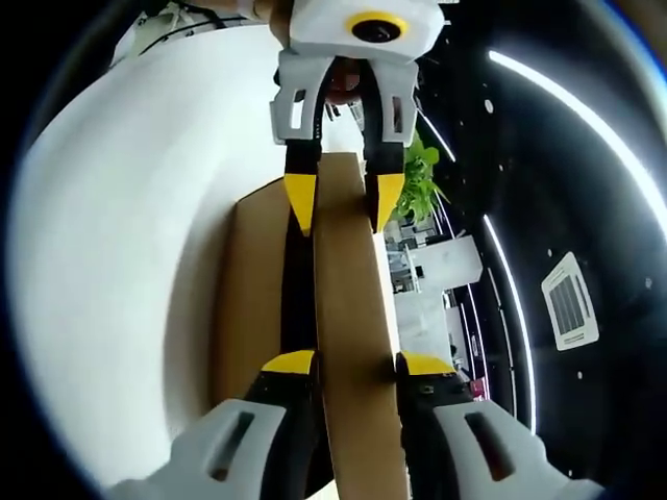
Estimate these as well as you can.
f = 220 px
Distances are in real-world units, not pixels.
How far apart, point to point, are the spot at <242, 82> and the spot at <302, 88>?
approximately 31.5 centimetres
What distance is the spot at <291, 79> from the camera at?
approximately 10.6 centimetres
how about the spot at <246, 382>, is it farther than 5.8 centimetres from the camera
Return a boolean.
true
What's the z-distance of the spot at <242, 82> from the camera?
approximately 27.9 centimetres
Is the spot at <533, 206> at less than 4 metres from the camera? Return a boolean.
true
